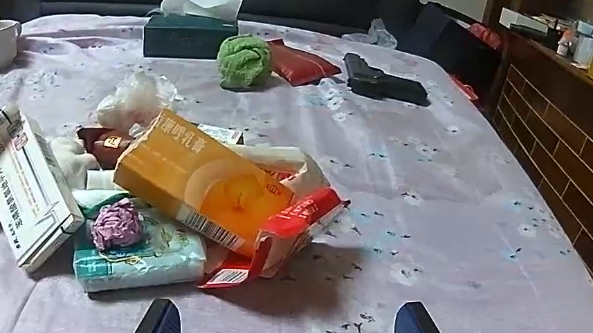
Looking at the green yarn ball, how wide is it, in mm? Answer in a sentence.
To grasp the green yarn ball, the gripper must open about 68 mm.

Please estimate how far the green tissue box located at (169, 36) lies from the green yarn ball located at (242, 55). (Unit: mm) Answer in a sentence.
The segment joining the green tissue box located at (169, 36) and the green yarn ball located at (242, 55) has a length of 158 mm.

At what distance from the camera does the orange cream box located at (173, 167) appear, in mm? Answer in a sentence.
The depth of the orange cream box located at (173, 167) is 245 mm.

